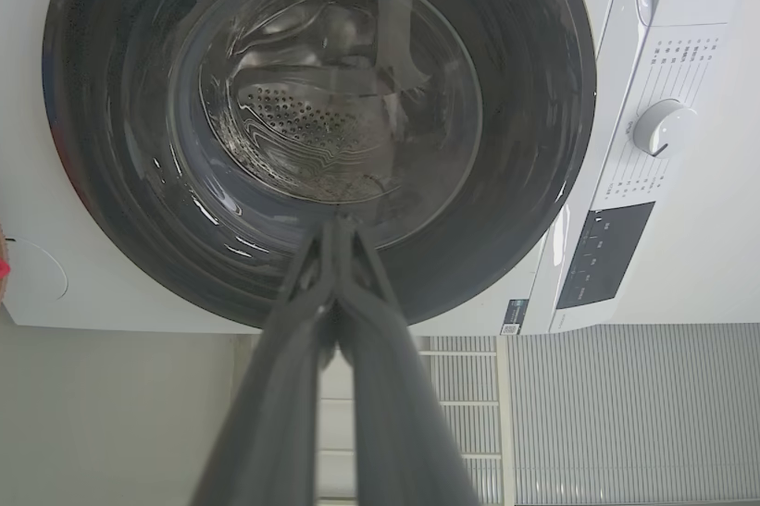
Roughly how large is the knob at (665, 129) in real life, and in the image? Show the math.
Real size ≈ 5.8 cm
Edges: (650, 155), (681, 103)
Size in pixels = √((681 - 650)² + (155 - 103)²) = 61 px
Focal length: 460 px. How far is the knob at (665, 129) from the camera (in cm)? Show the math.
Depth = focal length · real size / size in pixels = 460 · 5.8 / 61 = 43.7 cm
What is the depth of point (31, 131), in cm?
46.2
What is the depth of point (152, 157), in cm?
44.7
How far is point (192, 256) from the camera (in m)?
0.49
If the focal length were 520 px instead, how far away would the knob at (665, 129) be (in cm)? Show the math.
Depth = focal length · real size / size in pixels = 520 · 5.8 / 61 = 49.4 cm
